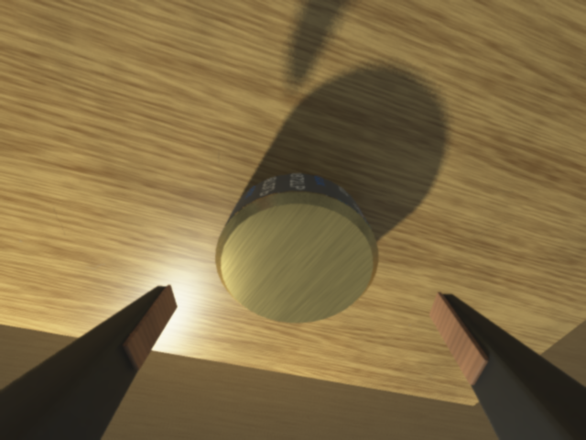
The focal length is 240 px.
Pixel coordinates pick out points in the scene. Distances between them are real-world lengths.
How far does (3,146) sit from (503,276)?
315 millimetres

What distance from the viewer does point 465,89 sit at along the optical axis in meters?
0.11

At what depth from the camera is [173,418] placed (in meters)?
1.91

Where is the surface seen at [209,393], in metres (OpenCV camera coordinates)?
(-0.610, 1.263, 1.724)

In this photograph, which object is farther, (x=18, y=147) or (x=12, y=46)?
(x=18, y=147)

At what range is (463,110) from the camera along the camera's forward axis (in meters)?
0.12

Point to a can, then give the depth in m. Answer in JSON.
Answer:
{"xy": [297, 249], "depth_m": 0.114}

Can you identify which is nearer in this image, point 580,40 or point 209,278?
point 580,40

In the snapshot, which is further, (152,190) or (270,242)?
(152,190)

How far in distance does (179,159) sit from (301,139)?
6.7cm

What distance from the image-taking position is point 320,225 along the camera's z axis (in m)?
0.11

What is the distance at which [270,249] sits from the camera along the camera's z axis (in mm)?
114

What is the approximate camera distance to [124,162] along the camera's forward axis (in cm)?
13.0

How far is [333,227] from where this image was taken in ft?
0.36

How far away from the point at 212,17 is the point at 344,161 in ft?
0.29

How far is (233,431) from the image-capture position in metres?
2.01

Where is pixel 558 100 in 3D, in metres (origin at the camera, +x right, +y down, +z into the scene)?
(0.129, -0.058, 0.115)

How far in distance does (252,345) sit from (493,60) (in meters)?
0.24
